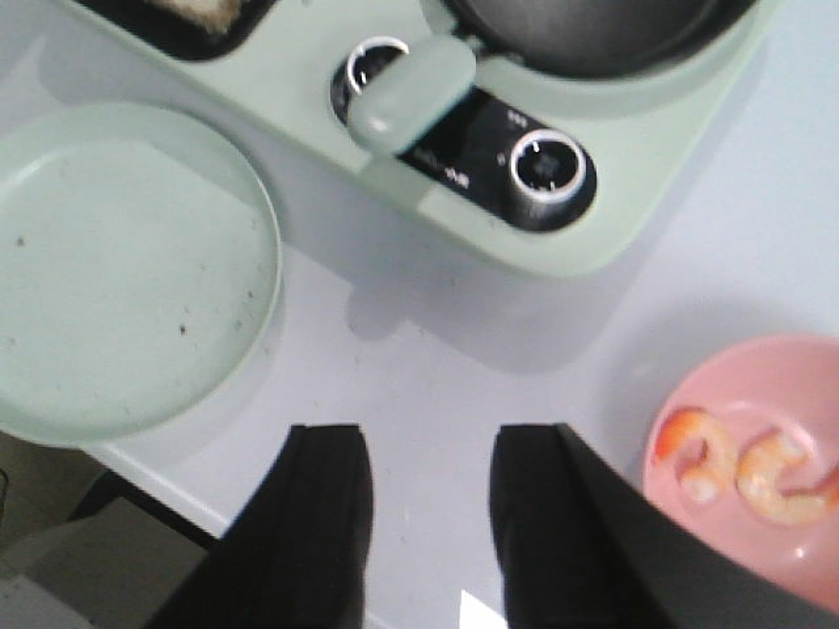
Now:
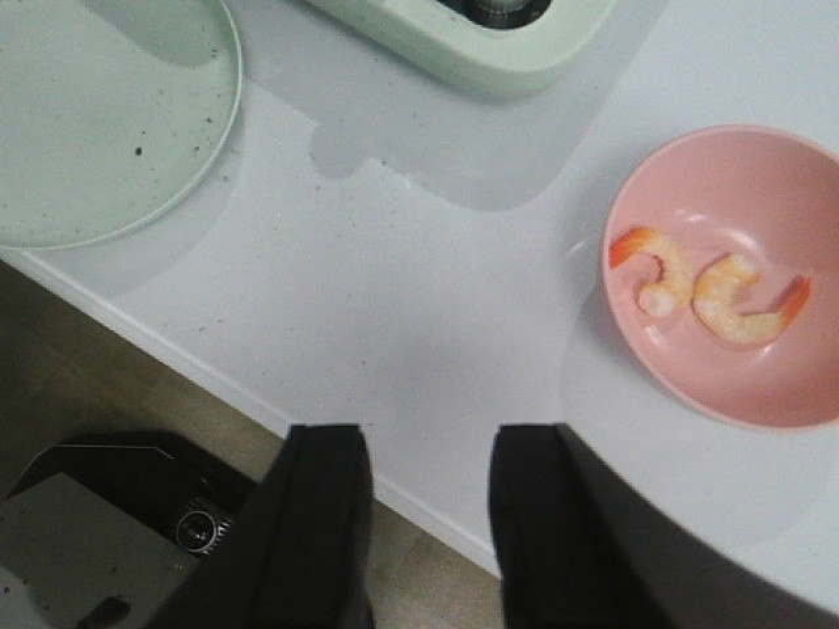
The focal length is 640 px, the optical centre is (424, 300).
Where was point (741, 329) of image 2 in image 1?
[785, 513]
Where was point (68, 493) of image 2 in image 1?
[129, 523]
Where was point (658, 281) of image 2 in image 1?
[701, 461]
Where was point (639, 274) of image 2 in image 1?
[682, 455]
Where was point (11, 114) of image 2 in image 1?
[59, 294]
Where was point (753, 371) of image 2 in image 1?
[796, 556]
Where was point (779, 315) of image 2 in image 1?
[824, 500]
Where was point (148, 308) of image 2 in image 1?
[199, 492]
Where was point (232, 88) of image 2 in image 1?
[270, 261]
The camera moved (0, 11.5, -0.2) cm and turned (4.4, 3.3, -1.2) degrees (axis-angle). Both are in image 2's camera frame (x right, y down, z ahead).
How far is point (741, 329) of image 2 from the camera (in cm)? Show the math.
In image 1: (785, 513)
Lens distortion: small
Without the rotation = (785, 513) rotated by (-4.4, -3.3, 1.2) degrees = (742, 569)
Disparity in y = 569 - 329 = 240 px
Pixels from centre = 569 - 300 = 269 px
Depth = (focal length · move down - pixels from centre · move ahead) / disparity = (640 · 11.5 - 269 · (-0.2)) / 240 = (7360 - (-53.8)) / 240 = 7413.8 / 240 = 30.9 cm
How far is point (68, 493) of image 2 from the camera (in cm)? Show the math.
In image 1: (129, 523)
Lens distortion: small
Without the rotation = (129, 523) rotated by (-4.4, -3.3, 1.2) degrees = (68, 580)
Disparity in y = 580 - 493 = 87 px
Pixels from centre = 580 - 300 = 280 px
Depth = (focal length · move down - pixels from centre · move ahead) / disparity = (640 · 11.5 - 280 · (-0.2)) / 87 = (7360 - (-56)) / 87 = 7416 / 87 = 85.2 cm
